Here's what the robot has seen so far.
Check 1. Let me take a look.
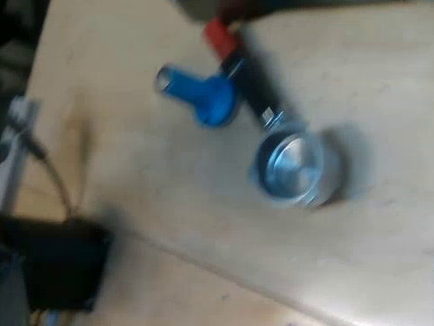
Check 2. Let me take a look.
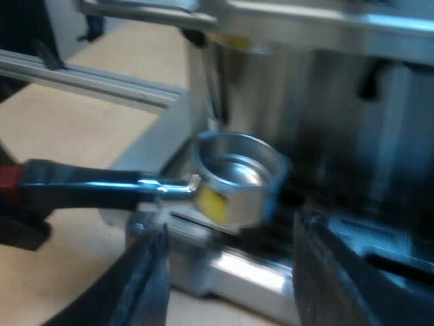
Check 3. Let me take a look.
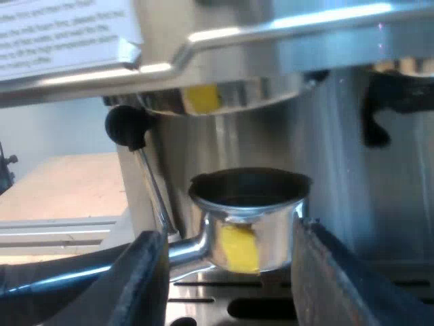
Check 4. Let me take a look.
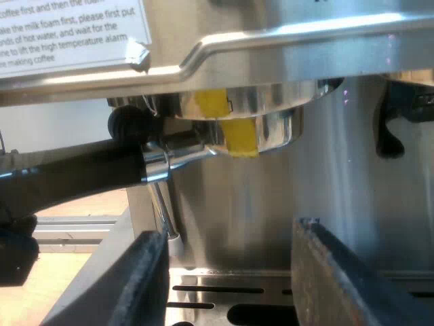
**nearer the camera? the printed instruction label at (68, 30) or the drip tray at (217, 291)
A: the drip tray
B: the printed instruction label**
B

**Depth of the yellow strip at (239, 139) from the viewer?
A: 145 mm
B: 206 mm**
B

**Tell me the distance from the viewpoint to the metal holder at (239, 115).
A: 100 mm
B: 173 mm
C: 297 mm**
B

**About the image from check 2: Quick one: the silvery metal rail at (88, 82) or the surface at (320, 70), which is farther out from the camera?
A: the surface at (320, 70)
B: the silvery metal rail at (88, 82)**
B

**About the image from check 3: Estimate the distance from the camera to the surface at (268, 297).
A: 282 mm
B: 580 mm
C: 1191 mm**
A

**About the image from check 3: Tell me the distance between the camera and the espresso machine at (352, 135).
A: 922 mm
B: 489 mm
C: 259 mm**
C

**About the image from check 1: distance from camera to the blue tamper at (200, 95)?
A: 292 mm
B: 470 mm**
B

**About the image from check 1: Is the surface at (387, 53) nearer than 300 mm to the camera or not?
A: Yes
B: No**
B

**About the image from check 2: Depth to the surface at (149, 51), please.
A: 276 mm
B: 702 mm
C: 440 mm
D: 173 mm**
B

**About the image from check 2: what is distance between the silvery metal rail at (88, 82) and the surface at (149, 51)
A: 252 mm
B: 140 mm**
B

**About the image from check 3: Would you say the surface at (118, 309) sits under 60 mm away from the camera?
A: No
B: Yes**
A

